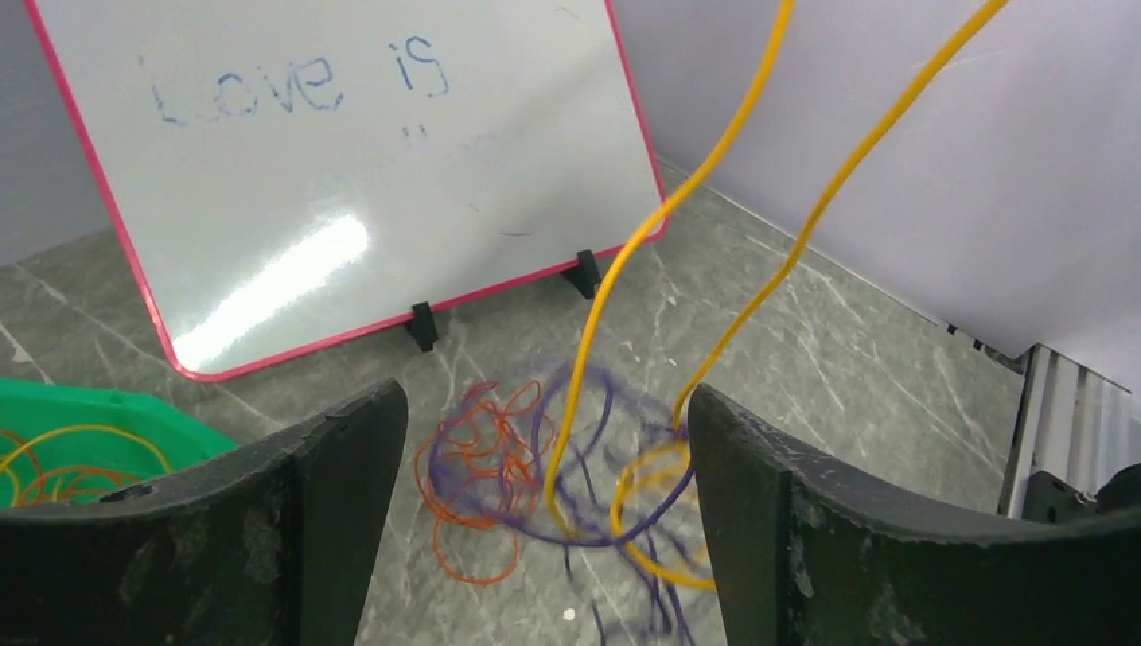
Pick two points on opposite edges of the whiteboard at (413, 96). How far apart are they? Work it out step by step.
True size ≈ 41.7 cm
Opposite edges: (104, 196), (615, 32)
Size in the image = sqrt((615 - 104)^2 + (196 - 32)^2) = 537 px
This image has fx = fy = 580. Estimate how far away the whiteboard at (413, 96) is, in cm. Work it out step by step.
Distance from the camera = focal length * true size / size in the image = 580 * 41.7 / 537 = 45.0 cm
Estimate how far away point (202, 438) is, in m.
0.33
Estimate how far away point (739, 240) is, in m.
0.64
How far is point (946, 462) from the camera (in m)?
0.49
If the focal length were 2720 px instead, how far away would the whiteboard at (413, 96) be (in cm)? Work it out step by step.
Distance from the camera = focal length * true size / size in the image = 2720 * 41.7 / 537 = 211.2 cm
